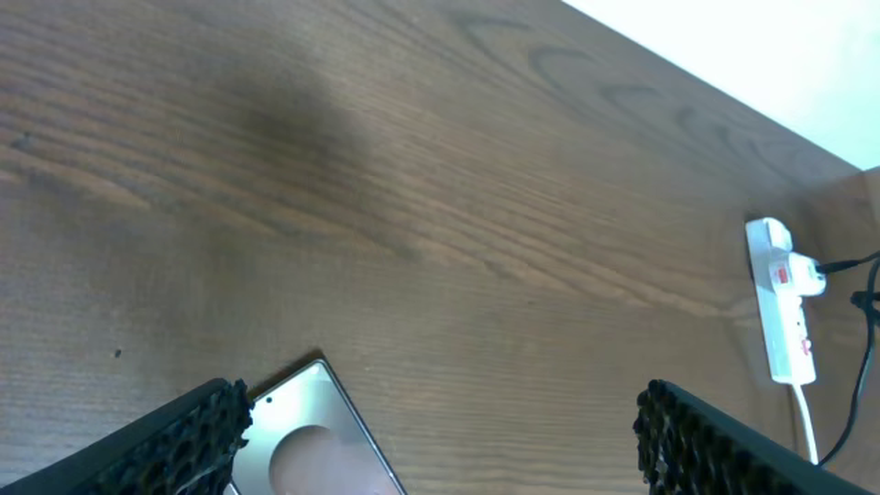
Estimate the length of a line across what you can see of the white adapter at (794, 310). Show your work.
Physical size ≈ 19.9 cm
Opposite edges: (779, 222), (808, 383)
Size in pixels = √((808 - 779)² + (383 - 222)²) = 164 px
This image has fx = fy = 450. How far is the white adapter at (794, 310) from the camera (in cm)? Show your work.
Depth = focal length × physical size / size in pixels = 450 × 19.9 / 164 = 54.6 cm
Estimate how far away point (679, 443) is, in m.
0.080
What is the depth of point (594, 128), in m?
0.490
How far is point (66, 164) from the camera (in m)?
0.254
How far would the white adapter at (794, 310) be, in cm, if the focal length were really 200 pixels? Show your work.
Depth = focal length × physical size / size in pixels = 200 × 19.9 / 164 = 24.3 cm
